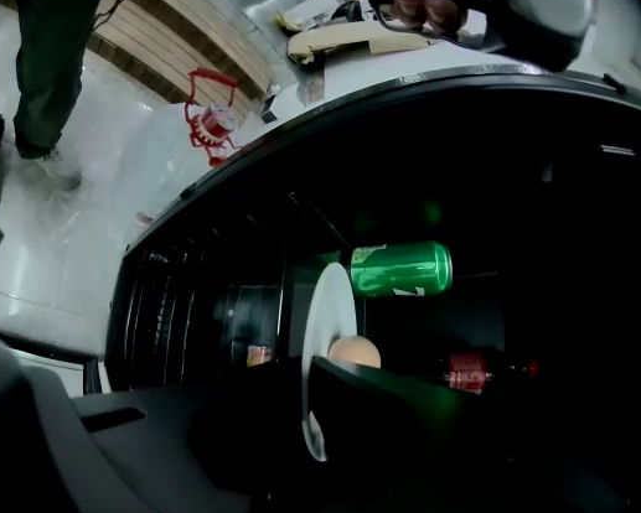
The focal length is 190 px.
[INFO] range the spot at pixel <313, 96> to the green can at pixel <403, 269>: 53.1 inches
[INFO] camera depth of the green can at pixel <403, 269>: 7.3 inches
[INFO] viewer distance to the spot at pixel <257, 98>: 33.8 inches
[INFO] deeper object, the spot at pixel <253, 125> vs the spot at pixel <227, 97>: The spot at pixel <253, 125>
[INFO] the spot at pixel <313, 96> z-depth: 39.7 inches
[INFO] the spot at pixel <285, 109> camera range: 39.4 inches
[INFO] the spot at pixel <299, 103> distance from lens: 38.2 inches
